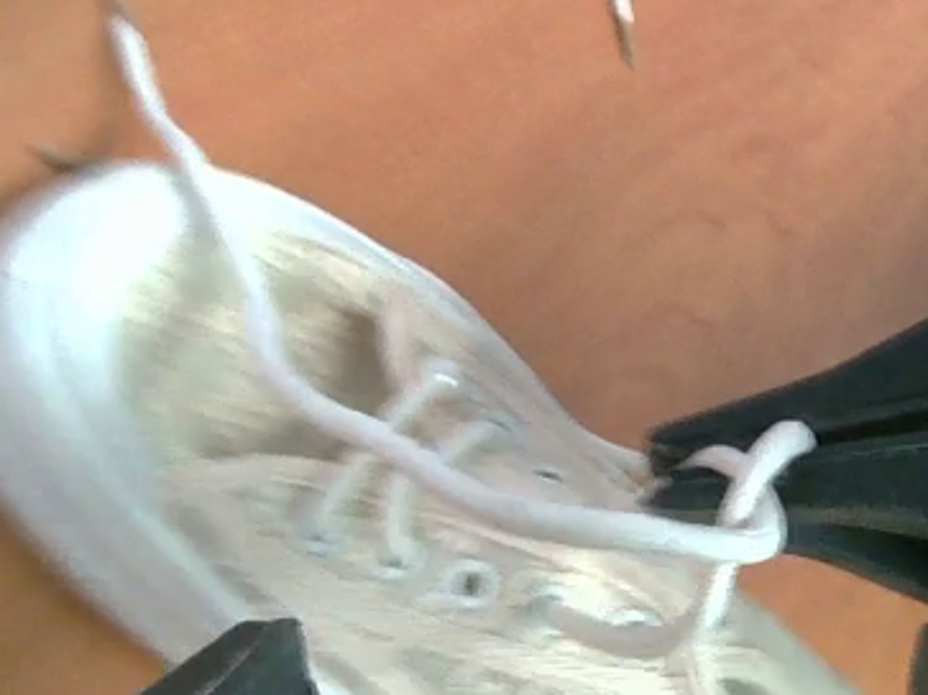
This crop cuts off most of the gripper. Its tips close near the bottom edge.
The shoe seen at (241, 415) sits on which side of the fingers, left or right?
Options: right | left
left

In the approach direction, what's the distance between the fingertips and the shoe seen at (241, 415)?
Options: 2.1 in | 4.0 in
4.0 in

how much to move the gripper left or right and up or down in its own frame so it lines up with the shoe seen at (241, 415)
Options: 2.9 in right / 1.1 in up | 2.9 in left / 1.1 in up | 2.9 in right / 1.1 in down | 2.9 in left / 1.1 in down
2.9 in left / 1.1 in down

